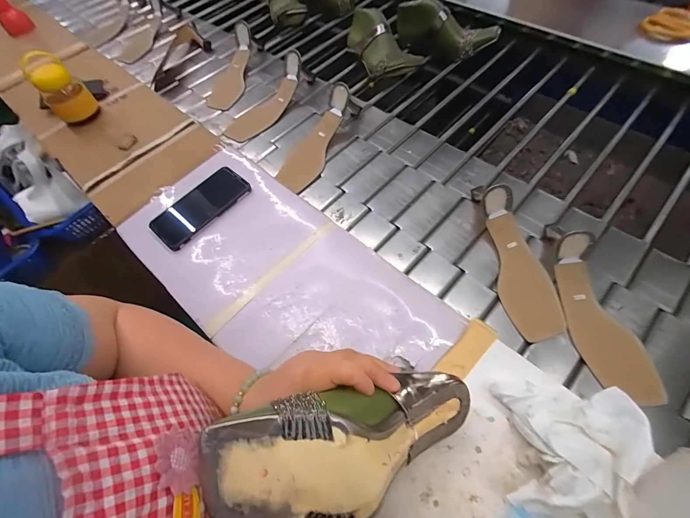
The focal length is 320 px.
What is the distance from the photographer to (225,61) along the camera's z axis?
2.695 feet

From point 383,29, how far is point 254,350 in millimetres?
721

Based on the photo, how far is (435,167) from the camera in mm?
608

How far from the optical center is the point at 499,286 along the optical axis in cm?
48.5

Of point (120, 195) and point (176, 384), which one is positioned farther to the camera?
point (120, 195)

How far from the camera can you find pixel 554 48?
2.492 ft

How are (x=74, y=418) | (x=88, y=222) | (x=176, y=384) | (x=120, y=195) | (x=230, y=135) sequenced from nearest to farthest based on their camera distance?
(x=74, y=418) → (x=176, y=384) → (x=120, y=195) → (x=230, y=135) → (x=88, y=222)

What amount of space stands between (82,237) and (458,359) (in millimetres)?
924

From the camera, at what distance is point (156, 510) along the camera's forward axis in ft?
0.605

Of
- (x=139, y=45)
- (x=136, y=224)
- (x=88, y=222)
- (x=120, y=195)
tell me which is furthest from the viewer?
(x=139, y=45)

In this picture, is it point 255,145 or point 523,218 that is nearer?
point 523,218

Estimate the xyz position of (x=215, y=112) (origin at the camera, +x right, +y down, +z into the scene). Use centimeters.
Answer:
(-29.9, -33.7, 73.7)

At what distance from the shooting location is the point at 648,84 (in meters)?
0.670

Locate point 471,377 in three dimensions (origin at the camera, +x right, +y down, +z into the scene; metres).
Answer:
(0.147, 0.138, 0.373)

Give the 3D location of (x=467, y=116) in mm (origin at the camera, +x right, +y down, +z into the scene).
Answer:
(255, -297, 668)

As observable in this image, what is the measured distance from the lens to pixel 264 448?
0.204 m

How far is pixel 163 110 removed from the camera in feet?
2.233

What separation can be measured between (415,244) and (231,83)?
0.618 meters

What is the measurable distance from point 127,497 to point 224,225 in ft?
1.330

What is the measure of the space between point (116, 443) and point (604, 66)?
3.373ft

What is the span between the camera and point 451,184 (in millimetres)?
584

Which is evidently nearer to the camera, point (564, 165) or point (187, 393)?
point (187, 393)

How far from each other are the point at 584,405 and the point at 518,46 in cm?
82.7
